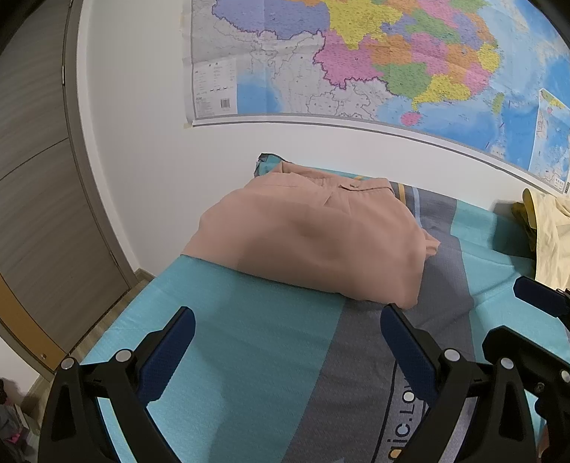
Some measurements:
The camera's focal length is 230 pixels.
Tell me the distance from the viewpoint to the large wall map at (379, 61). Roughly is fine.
0.30 metres.
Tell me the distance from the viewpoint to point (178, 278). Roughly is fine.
0.26 metres.
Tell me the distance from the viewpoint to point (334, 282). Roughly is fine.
0.24 metres.
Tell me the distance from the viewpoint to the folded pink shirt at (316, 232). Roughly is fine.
0.28 metres.
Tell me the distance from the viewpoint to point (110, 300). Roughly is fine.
0.98 metres.
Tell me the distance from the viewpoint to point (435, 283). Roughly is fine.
0.25 metres.
